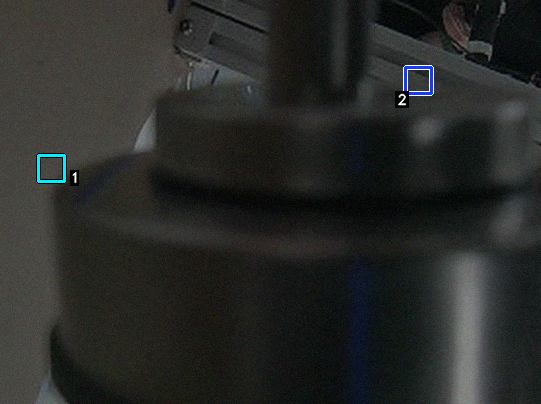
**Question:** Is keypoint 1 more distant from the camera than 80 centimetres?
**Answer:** No.

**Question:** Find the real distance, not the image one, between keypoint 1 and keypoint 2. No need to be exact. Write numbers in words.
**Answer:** Twenty-four centimetres.

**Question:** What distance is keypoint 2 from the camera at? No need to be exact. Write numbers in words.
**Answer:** Fifty-nine centimetres.

